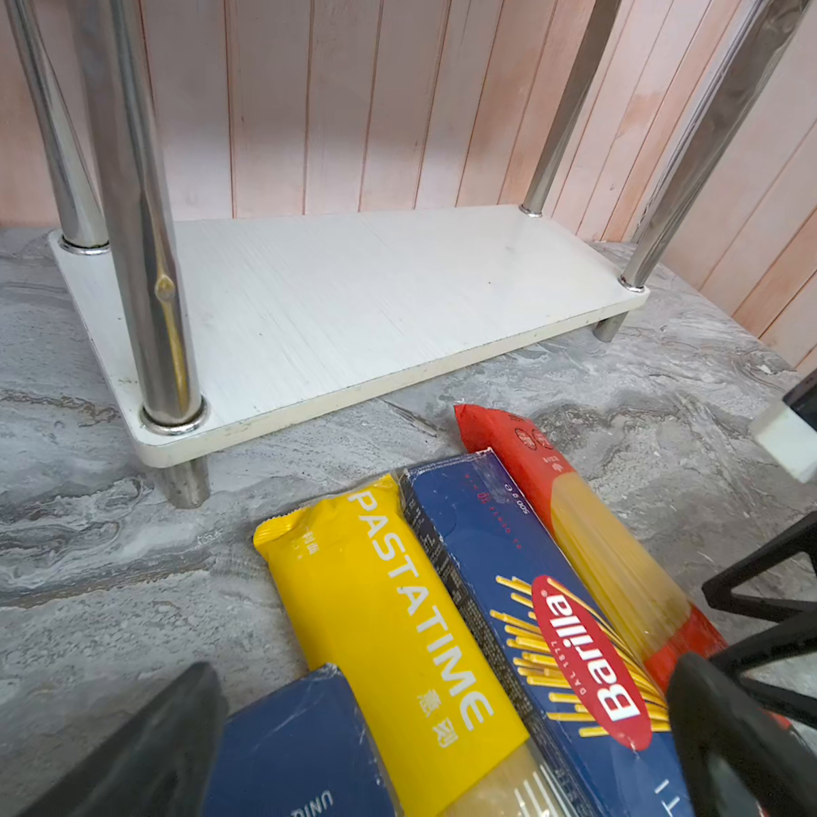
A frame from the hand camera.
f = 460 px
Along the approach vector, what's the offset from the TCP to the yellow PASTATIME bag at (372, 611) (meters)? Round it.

0.10m

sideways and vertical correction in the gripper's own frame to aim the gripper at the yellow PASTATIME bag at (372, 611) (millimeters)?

33mm left, then 92mm down

